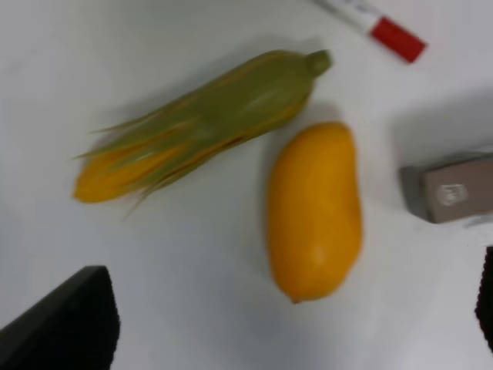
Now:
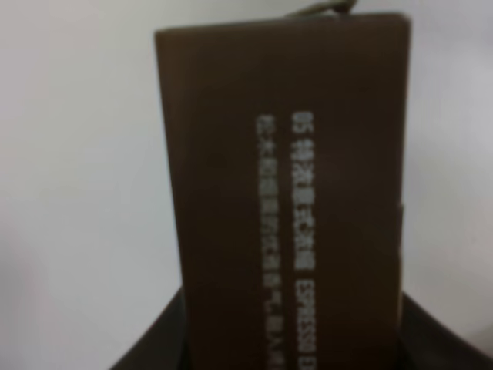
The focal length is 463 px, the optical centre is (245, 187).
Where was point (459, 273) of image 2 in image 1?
[146, 39]
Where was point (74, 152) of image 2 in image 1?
out of view
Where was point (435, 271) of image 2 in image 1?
[129, 36]
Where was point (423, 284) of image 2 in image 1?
[119, 47]
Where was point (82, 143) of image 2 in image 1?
out of view
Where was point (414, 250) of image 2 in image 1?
[116, 18]
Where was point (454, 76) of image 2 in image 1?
out of view
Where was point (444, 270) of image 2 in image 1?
[136, 36]
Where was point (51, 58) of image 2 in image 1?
out of view
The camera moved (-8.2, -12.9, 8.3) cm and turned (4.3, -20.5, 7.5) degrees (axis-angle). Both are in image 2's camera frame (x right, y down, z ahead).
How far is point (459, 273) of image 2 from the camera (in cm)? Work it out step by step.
In image 1: (146, 39)
Lens distortion: small
Without the rotation = (146, 39) rotated by (-4.3, 20.5, -7.5) degrees = (298, 82)
Disparity in y = 82 - 273 = -191 px
Pixels from centre = 82 - 187 = -105 px
Depth = (focal length * move down - pixels from centre * move ahead) / disparity = (463 * (-12.9) - (-105) * 8.3) / (-191) = (-5972.7 - (-871.5)) / (-191) = -5101.2 / (-191) = 26.7 cm
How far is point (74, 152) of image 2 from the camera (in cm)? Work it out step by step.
In image 1: out of view, so can't triangulate
Depth by eye ~ 38.6 cm
